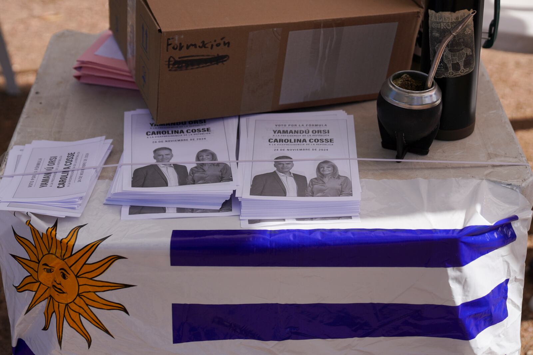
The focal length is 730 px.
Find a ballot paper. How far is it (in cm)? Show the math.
Pixel: (176, 164)
Edges: (116, 172), (236, 156)
Apparent span = √((236 − 116)² + (172 − 156)²) = 121 px
Physical span ≈ 16.8 cm
Depth = focal length × physical span / apparent span = 730 × 16.8 / 121 = 101.4 cm
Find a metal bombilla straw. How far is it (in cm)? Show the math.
Pixel: (443, 46)
Edges: (425, 86), (473, 10)
Apparent span = √((473 − 425)² + (86 − 10)²) = 90 px
Physical span ≈ 11.5 cm
Depth = focal length × physical span / apparent span = 730 × 11.5 / 90 = 93.3 cm
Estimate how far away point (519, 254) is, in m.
0.995
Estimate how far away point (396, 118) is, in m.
0.973
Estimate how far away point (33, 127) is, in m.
1.094
